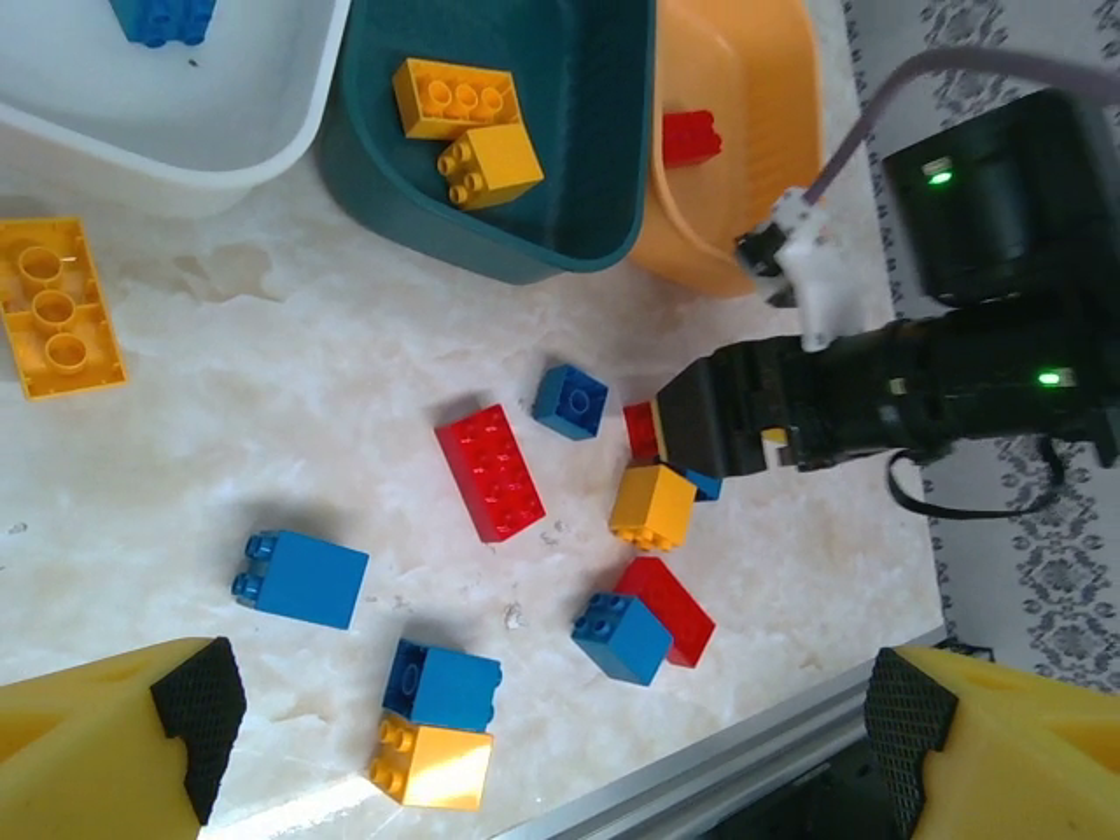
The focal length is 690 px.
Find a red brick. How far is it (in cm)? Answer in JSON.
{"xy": [692, 137], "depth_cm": 46.7}
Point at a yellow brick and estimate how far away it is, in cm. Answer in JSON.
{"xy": [62, 307], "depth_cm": 24.6}
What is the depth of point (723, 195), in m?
0.514
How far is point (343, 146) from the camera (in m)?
0.292
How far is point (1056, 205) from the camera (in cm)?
23.6
